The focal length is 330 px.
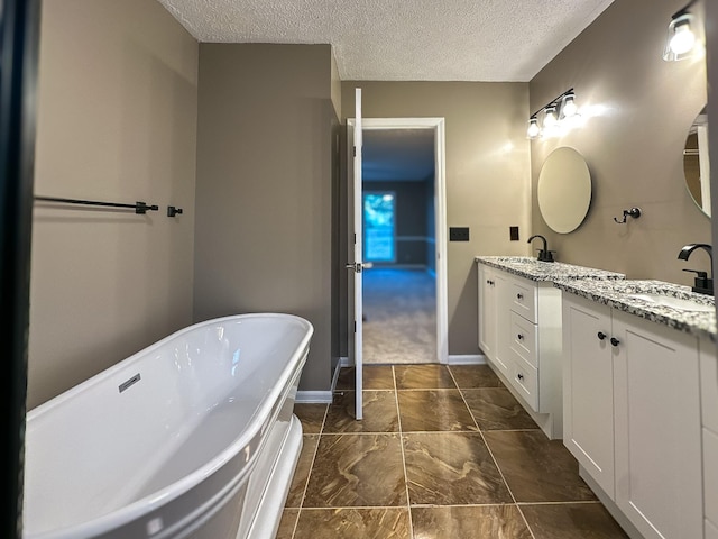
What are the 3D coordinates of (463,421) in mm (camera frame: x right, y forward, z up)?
(621, 1959, -900)

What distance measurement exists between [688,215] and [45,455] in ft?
8.26

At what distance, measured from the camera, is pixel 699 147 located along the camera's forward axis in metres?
1.37

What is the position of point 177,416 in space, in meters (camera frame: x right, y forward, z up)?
(-0.86, 1.56, -0.69)

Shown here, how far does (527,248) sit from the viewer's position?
9.24 ft

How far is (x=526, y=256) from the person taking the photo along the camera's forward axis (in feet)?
9.24

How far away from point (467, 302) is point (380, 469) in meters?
1.64

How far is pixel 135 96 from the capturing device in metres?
1.66

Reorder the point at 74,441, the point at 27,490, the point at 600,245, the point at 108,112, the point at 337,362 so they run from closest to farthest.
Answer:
the point at 27,490, the point at 74,441, the point at 108,112, the point at 600,245, the point at 337,362

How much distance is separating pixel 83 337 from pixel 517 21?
2.86 m

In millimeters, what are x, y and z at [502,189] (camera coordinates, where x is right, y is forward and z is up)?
(1217, 2816, 682)

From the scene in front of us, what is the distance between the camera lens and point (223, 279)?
2.26 meters

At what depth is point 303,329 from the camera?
1.88 m

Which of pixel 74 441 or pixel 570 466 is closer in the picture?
pixel 74 441

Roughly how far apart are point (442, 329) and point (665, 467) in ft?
6.13

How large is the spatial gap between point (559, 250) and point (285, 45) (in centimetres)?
241

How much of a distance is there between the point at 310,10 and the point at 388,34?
532 mm

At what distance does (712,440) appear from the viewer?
820 mm

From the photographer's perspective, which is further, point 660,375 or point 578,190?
point 578,190

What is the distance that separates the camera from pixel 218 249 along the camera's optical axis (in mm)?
2262

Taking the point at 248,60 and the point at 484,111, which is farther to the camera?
the point at 484,111

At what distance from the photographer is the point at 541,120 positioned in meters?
2.56

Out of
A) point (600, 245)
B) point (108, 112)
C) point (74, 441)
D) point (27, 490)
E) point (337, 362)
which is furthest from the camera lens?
point (337, 362)
